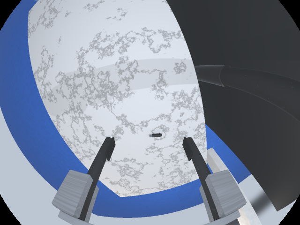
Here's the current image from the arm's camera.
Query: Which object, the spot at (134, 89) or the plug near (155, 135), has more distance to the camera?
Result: I'd go with the plug near (155, 135).
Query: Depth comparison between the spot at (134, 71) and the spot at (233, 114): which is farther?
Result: I think the spot at (233, 114).
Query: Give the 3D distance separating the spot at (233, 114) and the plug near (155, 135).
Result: I get 0.553 m.
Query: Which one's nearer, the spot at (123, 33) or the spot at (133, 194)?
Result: Looks like the spot at (123, 33).
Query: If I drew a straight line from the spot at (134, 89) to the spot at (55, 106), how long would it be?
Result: Roughly 0.374 m.
